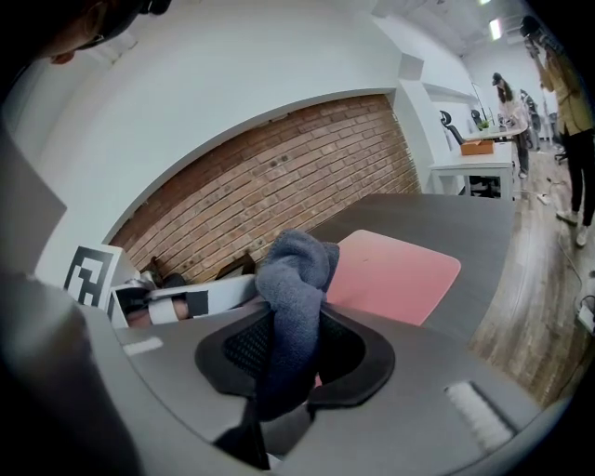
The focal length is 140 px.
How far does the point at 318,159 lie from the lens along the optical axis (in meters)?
0.782

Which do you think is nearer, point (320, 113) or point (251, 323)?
point (251, 323)

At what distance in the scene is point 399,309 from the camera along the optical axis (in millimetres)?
222

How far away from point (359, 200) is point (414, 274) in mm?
720

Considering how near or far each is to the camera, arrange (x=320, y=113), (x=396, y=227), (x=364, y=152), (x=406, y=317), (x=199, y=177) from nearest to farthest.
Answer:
(x=406, y=317), (x=396, y=227), (x=199, y=177), (x=320, y=113), (x=364, y=152)

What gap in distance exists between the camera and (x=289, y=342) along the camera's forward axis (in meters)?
0.084

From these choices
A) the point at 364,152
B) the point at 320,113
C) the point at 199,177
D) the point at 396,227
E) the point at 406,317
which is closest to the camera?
the point at 406,317

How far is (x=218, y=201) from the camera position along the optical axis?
70.6 centimetres

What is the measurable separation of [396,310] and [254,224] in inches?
29.10

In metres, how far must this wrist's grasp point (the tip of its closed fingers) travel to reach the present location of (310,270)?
0.030

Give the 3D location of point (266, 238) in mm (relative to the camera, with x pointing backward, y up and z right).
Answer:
(-811, -25, -189)

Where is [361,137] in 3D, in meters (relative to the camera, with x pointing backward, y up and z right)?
(-0.809, 0.669, 0.432)

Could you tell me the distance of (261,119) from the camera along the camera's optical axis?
1.930ft

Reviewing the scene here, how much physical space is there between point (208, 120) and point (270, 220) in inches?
24.04

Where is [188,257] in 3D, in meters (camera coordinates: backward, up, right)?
(-0.723, -0.146, -0.672)

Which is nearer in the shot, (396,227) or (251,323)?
(251,323)

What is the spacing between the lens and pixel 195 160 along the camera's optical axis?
62.4 cm

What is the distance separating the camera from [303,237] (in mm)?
121

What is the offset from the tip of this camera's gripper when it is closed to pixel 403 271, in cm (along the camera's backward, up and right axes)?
(-18.2, -3.8, 25.9)

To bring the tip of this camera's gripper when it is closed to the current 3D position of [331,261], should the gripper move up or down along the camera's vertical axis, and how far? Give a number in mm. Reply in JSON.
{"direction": "up", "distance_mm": 29}

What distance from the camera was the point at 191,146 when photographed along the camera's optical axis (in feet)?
1.621

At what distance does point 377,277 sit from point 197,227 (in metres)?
0.882

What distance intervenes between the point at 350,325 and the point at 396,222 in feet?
1.768

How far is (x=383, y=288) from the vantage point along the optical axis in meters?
0.282

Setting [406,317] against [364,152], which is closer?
[406,317]

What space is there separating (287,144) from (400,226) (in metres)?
0.706

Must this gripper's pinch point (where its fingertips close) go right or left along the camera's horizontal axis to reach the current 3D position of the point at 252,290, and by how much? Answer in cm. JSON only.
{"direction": "left", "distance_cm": 3.7}
